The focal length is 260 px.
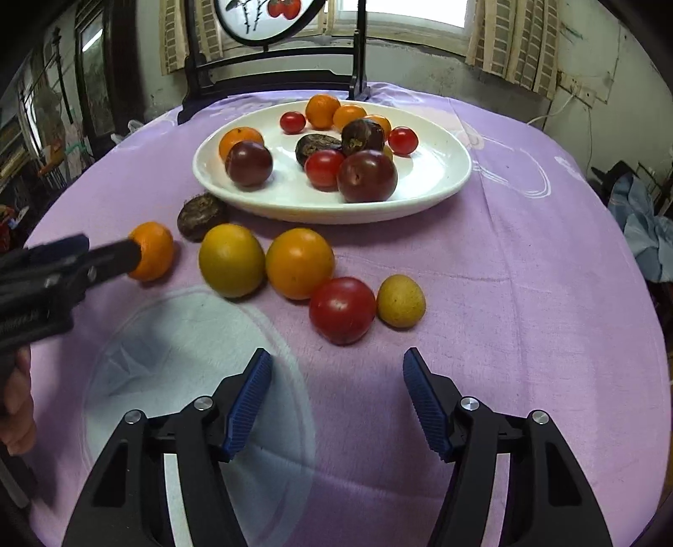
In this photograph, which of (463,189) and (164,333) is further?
(463,189)

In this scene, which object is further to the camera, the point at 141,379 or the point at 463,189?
the point at 463,189

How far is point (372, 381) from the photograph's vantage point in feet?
0.386

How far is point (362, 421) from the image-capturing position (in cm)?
10.6

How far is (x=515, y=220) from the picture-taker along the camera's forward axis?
0.186 metres

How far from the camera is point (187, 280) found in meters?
0.150

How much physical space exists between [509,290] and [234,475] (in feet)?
0.632

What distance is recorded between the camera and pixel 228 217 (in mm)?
182

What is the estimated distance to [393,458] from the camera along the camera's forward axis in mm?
95

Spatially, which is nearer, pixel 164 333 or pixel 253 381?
pixel 253 381

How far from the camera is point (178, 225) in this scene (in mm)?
164

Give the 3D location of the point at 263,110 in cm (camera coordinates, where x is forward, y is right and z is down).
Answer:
(25.6, -9.2, -21.8)

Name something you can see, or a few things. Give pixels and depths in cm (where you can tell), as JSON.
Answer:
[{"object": "orange citrus", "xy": [300, 263], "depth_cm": 12.3}, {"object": "yellow-green citrus", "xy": [231, 260], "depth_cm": 12.3}, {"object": "purple tablecloth", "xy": [526, 295], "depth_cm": 14.4}, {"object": "small yellow fruit", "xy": [401, 301], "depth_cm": 12.1}, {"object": "white plate", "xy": [442, 185]}, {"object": "red tomato", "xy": [342, 309], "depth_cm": 11.4}]

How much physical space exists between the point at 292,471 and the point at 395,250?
0.464 feet

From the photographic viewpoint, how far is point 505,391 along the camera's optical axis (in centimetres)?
11.0

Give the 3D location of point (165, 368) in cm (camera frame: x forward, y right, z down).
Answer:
(11.6, -9.6, 4.5)

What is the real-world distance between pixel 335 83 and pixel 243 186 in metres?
0.310

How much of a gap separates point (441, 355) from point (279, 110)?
32.1cm
